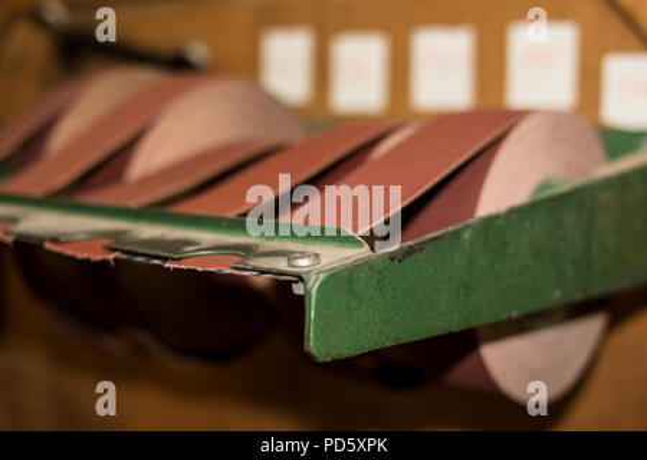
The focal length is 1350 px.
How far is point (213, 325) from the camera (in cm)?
79.5
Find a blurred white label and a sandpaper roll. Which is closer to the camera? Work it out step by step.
Blurred white label: pixel (542, 66), depth ~ 84.0 cm
Sandpaper roll: pixel (470, 197), depth ~ 67.5 cm
Comparison: 67.5 < 84.0
Closer to the camera: sandpaper roll
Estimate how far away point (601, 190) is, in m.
0.69
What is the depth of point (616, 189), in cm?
69.8
